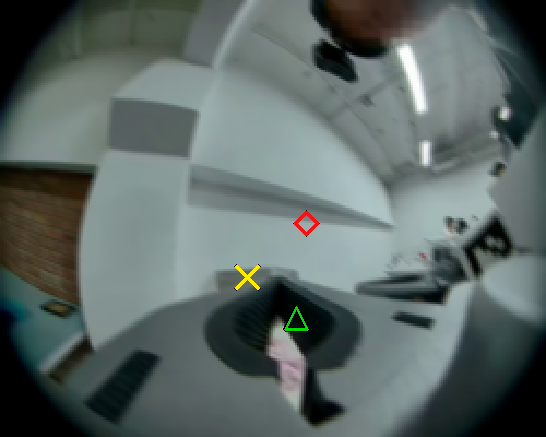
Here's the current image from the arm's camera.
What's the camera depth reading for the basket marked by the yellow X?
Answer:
66.5 cm.
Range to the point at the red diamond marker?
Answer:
103.8 cm.
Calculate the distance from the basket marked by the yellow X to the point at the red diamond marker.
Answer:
62.3 cm.
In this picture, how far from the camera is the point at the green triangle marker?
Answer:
6.0 cm.
